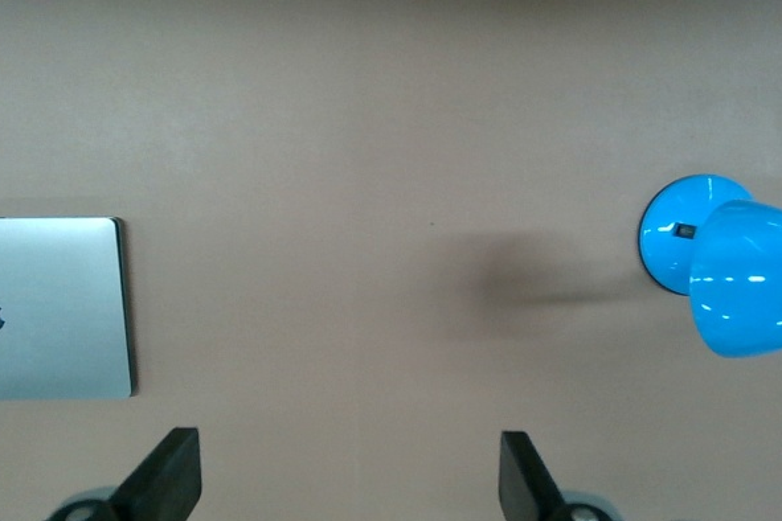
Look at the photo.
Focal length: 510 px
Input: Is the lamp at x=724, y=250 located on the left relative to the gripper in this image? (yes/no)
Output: No
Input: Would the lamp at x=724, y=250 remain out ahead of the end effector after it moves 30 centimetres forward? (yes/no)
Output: No
